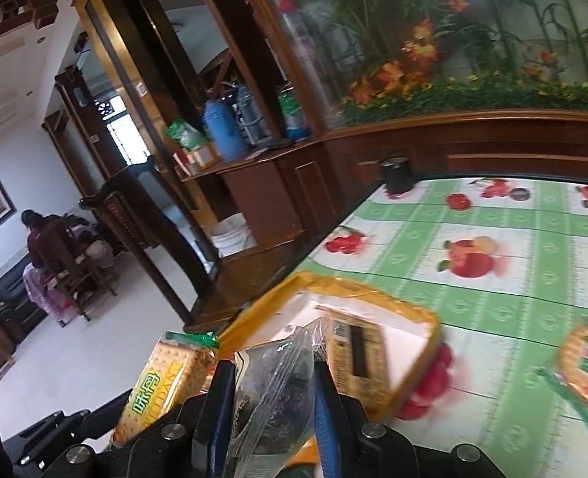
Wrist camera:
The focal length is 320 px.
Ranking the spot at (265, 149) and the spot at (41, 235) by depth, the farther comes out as the spot at (41, 235).
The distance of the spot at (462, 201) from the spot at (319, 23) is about 113 cm.
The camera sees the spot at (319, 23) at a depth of 116 cm.
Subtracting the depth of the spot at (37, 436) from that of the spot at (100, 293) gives 283 cm.
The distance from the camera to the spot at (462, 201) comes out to 46 cm.
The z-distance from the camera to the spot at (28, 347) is 265 cm.
